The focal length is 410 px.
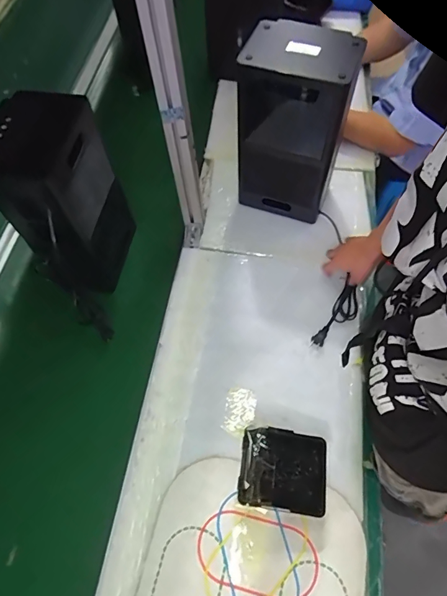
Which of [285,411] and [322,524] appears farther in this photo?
[285,411]

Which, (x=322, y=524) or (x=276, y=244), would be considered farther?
(x=276, y=244)

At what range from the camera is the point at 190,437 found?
2.439ft

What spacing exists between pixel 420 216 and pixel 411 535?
1358mm

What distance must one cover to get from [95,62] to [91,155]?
2.416 feet

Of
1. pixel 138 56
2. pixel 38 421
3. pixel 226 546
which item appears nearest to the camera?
pixel 226 546

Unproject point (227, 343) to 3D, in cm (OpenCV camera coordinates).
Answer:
(0.8, 9.1, 82.5)

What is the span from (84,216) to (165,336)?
10.89 inches

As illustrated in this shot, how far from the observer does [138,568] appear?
0.650 m

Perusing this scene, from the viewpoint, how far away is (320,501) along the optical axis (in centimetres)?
65.0

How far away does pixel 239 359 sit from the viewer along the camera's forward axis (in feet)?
2.648

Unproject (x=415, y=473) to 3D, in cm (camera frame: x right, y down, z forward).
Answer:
(21.2, 19.4, 45.5)

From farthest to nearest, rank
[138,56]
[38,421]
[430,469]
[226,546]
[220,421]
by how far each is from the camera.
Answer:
[138,56]
[38,421]
[220,421]
[226,546]
[430,469]

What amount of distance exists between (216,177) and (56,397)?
0.640 m

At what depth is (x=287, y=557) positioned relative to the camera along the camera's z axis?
0.651 metres

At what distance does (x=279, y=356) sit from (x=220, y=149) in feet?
1.835

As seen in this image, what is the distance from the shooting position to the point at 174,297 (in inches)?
34.07

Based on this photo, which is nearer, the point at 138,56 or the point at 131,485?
the point at 131,485

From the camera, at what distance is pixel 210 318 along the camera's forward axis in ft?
2.785

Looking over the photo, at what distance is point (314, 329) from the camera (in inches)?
33.00

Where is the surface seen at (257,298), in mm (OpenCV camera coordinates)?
(74, 2, 885)

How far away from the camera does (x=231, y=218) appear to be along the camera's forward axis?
0.982m

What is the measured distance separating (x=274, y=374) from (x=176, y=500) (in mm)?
279
